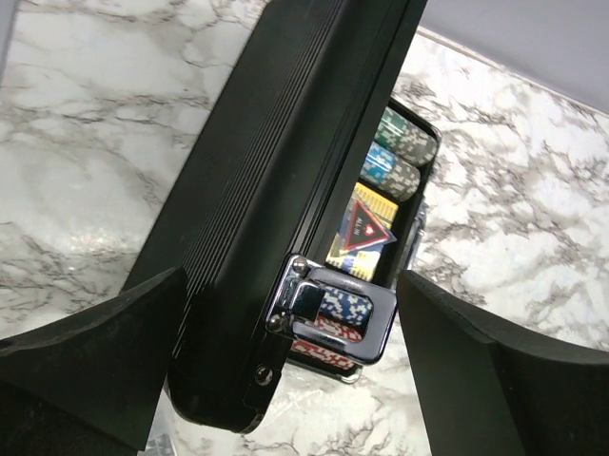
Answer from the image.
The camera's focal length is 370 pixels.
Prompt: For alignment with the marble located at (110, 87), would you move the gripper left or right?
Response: left

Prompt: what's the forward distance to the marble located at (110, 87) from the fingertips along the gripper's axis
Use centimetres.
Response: 23.3 cm

